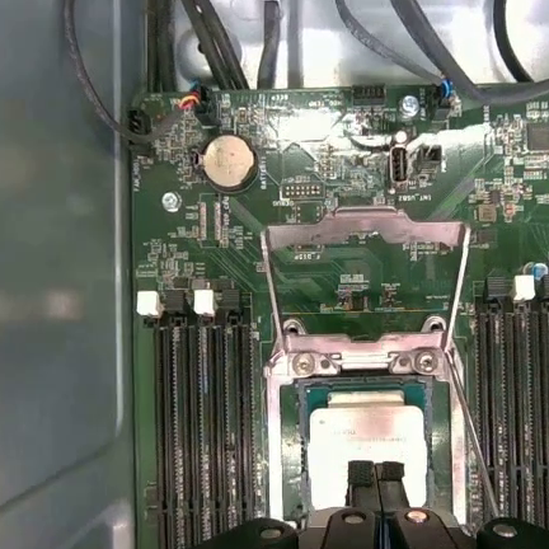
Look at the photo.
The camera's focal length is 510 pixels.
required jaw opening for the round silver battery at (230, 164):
21 millimetres.
